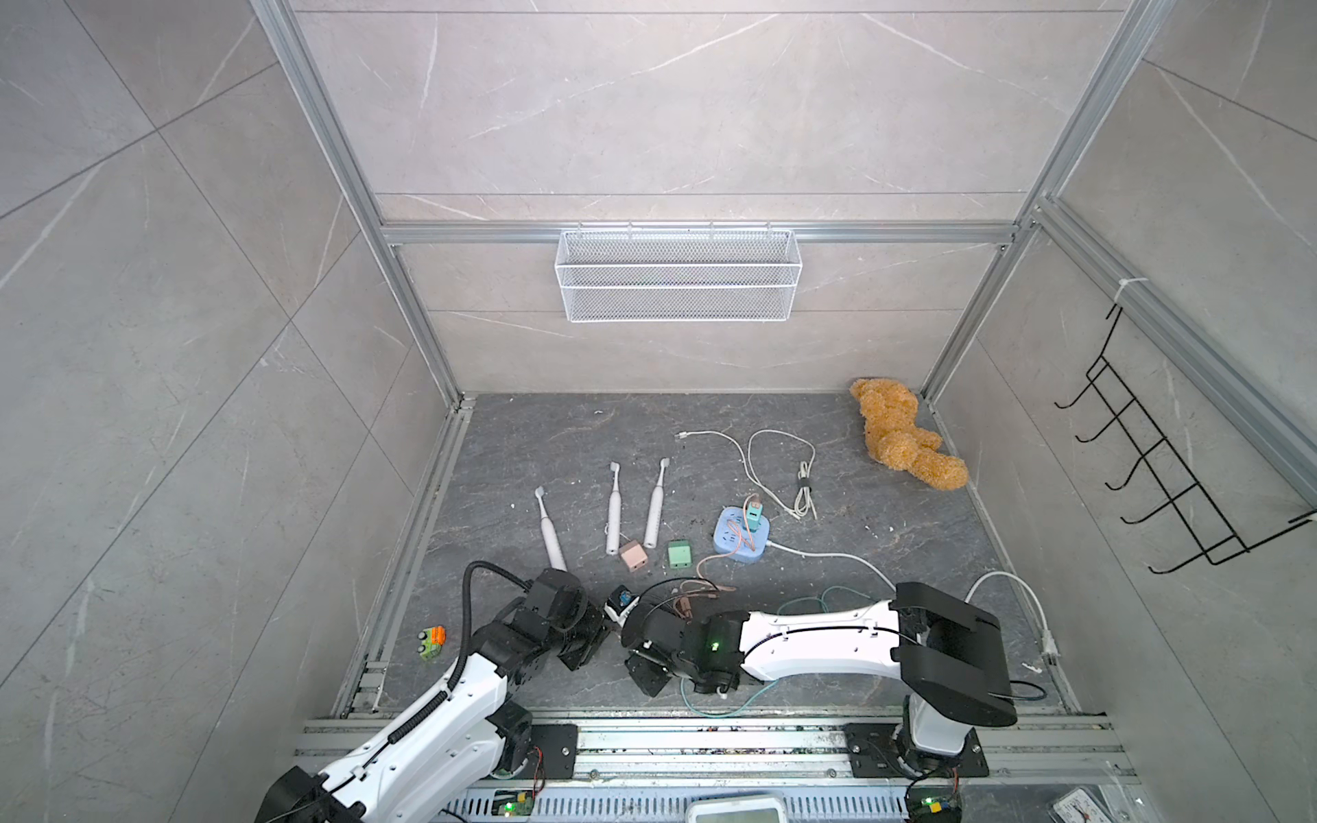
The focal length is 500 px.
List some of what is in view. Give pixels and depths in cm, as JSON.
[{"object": "pink charger plug", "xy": [634, 557], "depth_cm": 93.8}, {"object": "white wire mesh basket", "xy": [602, 267], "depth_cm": 87.4}, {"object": "brown teddy bear", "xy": [890, 410], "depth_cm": 108.4}]
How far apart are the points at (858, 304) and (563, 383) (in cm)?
71.0
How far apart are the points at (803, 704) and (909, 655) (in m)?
0.430
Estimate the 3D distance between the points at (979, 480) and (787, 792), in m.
0.778
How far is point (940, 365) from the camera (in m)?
1.191
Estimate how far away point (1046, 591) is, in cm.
92.0
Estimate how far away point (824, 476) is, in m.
1.083
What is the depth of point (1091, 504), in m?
0.824
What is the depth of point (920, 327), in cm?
111.9
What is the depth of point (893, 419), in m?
1.062
